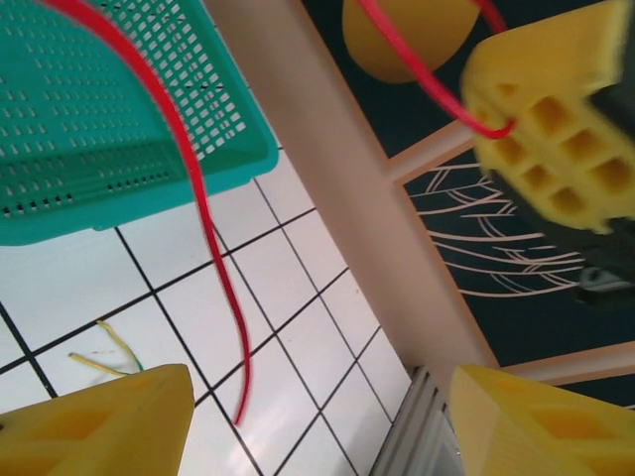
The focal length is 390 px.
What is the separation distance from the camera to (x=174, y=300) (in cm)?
35.0

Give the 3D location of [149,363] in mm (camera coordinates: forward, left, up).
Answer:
(312, 133, -99)

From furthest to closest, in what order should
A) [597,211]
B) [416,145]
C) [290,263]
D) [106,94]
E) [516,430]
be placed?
[416,145] > [290,263] > [106,94] > [597,211] > [516,430]

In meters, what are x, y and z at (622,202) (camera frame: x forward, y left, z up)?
(0.109, -0.086, 0.011)

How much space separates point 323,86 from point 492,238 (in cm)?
32.3

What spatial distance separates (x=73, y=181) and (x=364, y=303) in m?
0.40

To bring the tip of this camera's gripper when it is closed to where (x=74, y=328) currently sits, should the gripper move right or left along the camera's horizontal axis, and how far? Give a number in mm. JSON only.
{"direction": "left", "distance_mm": 176}

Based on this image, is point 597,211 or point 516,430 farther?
point 597,211

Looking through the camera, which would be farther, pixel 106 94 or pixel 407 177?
pixel 407 177

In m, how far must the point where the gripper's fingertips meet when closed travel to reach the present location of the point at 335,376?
0.40

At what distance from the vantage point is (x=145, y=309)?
32.7cm

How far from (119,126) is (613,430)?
41.2 centimetres

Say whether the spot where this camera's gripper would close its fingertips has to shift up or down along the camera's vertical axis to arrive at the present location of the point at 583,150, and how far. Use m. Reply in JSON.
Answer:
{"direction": "up", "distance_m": 0.060}

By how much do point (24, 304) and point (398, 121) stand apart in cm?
46.8

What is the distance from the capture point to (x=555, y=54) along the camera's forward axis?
104 mm

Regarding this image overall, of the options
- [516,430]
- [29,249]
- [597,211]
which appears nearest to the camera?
[516,430]

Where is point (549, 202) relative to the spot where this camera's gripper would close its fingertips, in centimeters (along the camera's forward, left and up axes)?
(3.5, -7.6, 4.7)

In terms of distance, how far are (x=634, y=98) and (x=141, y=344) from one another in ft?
1.08

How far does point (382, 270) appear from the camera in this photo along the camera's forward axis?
2.035 feet

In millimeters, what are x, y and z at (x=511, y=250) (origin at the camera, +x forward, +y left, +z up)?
(524, -263, -14)

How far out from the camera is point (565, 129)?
109 mm

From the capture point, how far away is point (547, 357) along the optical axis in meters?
0.54

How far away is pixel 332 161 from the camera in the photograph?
0.60 meters

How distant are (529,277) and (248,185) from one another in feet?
1.28

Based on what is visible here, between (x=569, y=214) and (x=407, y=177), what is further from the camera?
(x=407, y=177)

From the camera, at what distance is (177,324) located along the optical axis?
13.53 inches

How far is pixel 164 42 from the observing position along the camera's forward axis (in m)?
0.38
